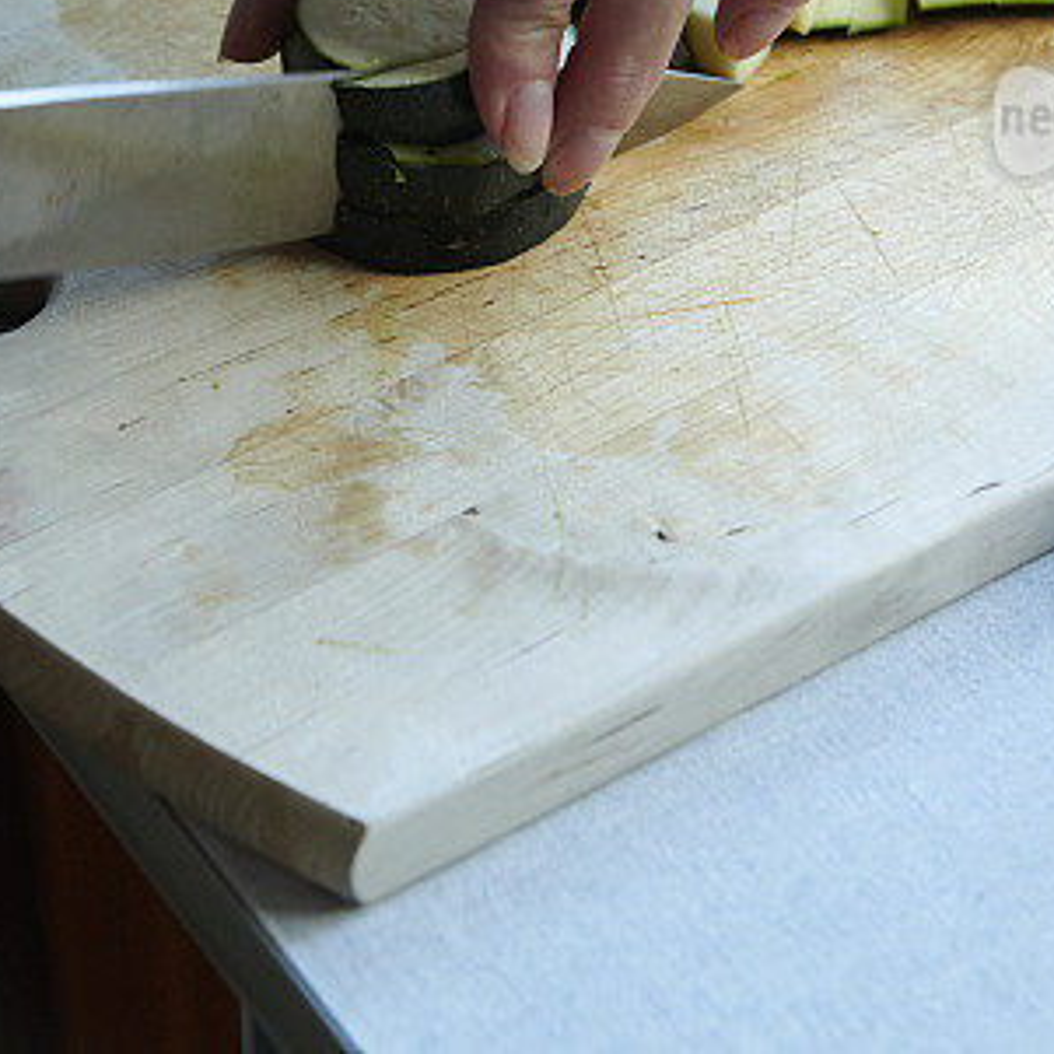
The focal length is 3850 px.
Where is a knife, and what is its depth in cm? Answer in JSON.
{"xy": [22, 211], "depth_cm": 66.6}
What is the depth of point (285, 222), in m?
0.698
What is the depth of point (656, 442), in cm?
67.0
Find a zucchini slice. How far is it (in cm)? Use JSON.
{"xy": [442, 239], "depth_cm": 69.5}
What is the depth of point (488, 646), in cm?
63.6
